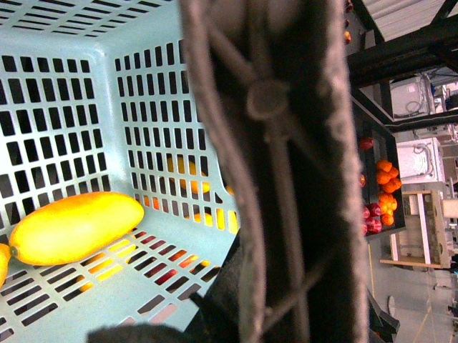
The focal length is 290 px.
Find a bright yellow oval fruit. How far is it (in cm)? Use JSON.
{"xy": [74, 226], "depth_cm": 26.5}
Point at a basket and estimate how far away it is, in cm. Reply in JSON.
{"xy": [99, 114], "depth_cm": 31.7}
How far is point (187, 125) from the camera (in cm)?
28.0
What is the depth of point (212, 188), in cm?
28.3
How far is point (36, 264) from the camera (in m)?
0.259
